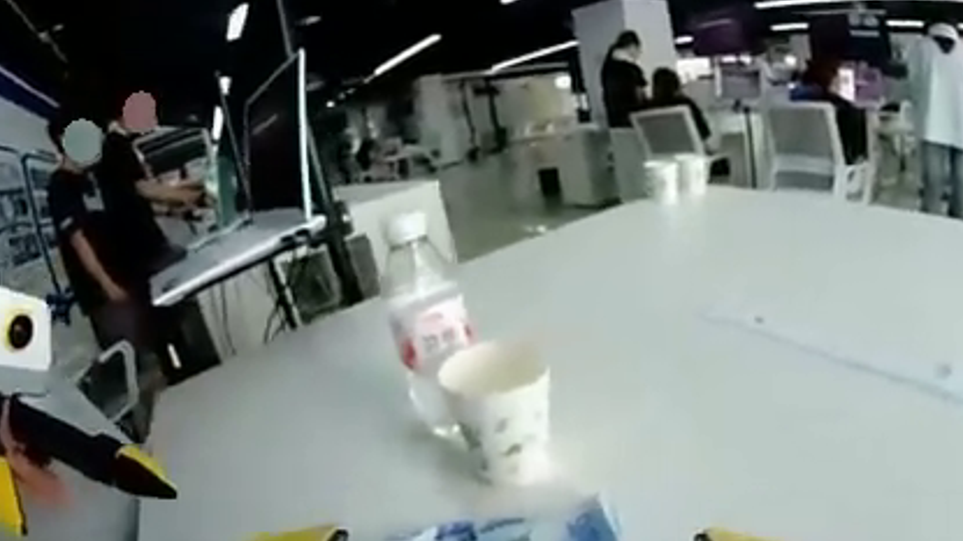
To reach the paper cup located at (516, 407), which vertical direction in the picture must the bottle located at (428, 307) travel?
Down.
Is the paper cup narrow enough for gripper fingers that max out at 0.025 m? Write 1 for yes and 0 for no.
0
